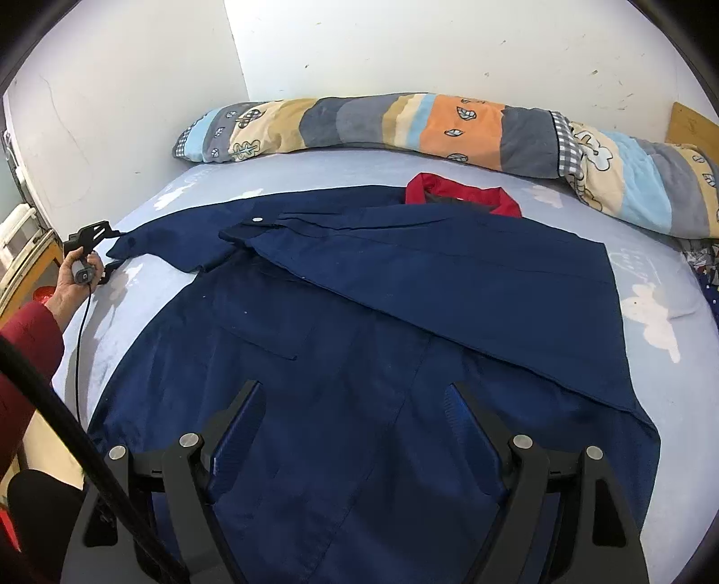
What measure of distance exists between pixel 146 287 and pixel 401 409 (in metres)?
0.432

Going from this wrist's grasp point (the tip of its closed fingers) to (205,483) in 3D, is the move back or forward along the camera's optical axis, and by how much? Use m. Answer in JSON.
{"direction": "back", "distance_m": 0.071}

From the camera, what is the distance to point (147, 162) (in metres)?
0.717

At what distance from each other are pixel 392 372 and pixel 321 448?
8.2 centimetres

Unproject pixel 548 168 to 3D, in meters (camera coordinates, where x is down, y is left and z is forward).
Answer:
(-0.268, -0.367, 0.379)

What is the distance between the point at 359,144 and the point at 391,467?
659 millimetres

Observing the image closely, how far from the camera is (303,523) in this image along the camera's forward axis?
0.490ft

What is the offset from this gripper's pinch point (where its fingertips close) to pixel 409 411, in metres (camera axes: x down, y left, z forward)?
(0.039, -0.040, 0.066)

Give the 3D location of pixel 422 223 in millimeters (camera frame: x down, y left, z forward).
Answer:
(-109, -85, 333)

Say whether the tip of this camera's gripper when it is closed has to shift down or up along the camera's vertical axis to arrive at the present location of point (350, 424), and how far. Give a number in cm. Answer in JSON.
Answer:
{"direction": "down", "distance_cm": 4.8}

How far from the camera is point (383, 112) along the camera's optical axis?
1.660ft

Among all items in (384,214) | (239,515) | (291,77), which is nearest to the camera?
(239,515)

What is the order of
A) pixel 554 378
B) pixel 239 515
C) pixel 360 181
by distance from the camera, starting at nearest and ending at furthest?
pixel 239 515, pixel 554 378, pixel 360 181

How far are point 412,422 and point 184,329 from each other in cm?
26.3

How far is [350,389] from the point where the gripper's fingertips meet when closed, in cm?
9.0

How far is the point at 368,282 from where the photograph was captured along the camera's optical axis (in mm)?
288

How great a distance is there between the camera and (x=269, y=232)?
1.182 feet

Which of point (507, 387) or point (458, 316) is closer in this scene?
point (507, 387)

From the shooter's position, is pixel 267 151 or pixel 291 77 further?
pixel 291 77

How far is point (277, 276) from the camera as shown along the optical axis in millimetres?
320

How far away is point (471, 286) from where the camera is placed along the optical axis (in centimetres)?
26.3

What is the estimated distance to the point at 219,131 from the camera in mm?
692

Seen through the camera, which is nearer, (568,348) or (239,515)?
(239,515)

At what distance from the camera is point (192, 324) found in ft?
0.939

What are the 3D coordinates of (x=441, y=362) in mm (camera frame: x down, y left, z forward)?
(42, -70, 217)

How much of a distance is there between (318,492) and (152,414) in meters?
0.190

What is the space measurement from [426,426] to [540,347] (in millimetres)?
129
